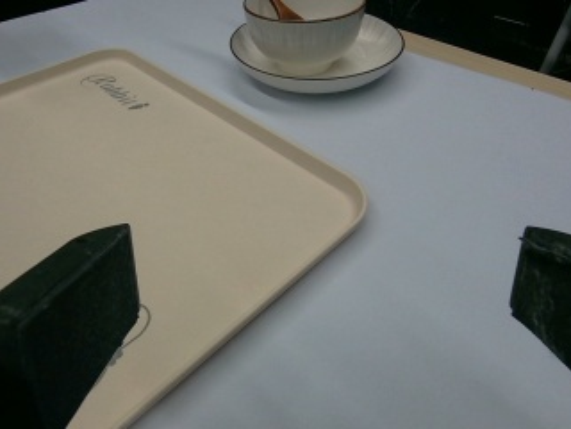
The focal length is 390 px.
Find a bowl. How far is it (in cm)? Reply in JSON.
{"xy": [306, 43], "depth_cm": 34.8}
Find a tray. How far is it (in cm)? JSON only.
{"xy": [90, 147], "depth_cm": 33.0}
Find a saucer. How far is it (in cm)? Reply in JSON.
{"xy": [373, 54], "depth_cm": 40.2}
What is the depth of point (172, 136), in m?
0.338
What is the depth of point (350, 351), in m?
0.203
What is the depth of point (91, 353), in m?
0.072
